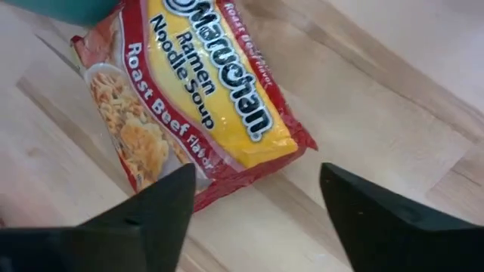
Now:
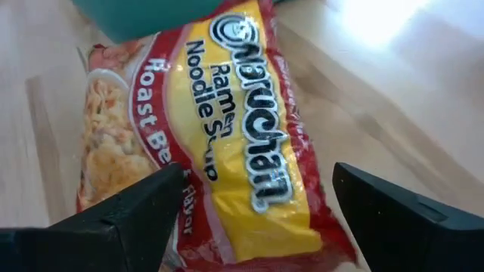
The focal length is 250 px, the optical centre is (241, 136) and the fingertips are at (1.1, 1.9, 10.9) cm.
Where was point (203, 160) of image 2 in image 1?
[199, 114]
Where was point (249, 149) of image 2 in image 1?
[233, 95]
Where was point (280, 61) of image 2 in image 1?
[230, 8]
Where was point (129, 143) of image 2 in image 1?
[143, 114]
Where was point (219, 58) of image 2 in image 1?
[180, 27]
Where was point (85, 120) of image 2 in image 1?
[104, 106]
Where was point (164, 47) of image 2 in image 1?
[134, 30]
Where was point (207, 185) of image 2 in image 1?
[206, 133]
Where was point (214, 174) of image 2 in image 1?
[211, 123]
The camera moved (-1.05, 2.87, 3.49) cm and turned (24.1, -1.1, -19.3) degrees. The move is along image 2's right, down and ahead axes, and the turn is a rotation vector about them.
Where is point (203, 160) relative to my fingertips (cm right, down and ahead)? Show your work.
Match in image 1: (199, 114)
Lens distortion: small
Without the rotation = (199, 114) rotated by (-24.1, 1.1, 19.3) degrees = (194, 207)
Shift in y = 207 - 160 = 47 px
Pixels from centre = 207 - 136 = 71 px
Depth = (focal length · move down - pixels from centre · move ahead) / shift = (250 · 2.87 - 71 · 3.49) / 47 = (717.5 - 247.79) / 47 = 469.71 / 47 = 10.0 cm
Right of the camera = (x - centre x) · depth / focal length = (203 - 241) · 10.0 / 250 = -1.5 cm
Down from the camera = (y - centre y) · depth / focal length = (160 - 136) · 10.0 / 250 = 1.0 cm
From the fingertips = (right, down, depth) - fingertips = (-1.5, 1.0, 10.0) - (1.1, 1.9, 10.9) = (-2.6, -0.9, -0.9) cm
Between the fingers? maybe
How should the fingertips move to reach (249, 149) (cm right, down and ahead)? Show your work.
Match in image 1: (233, 95)
Lens distortion: small
Without the rotation = (233, 95) rotated by (-24.1, 1.1, 19.3) degrees = (234, 200)
Shift in y = 200 - 149 = 51 px
Pixels from centre = 200 - 136 = 64 px
Depth = (focal length · move down - pixels from centre · move ahead) / shift = (250 · 2.87 - 64 · 3.49) / 51 = (717.5 - 223.36) / 51 = 494.14 / 51 = 9.7 cm
Right of the camera = (x - centre x) · depth / focal length = (249 - 241) · 9.7 / 250 = 0.3 cm
Down from the camera = (y - centre y) · depth / focal length = (149 - 136) · 9.7 / 250 = 0.5 cm
From the fingertips = (right, down, depth) - fingertips = (0.3, 0.5, 9.7) - (1.1, 1.9, 10.9) = (-0.8, -1.4, -1.2) cm
Between the fingers? maybe
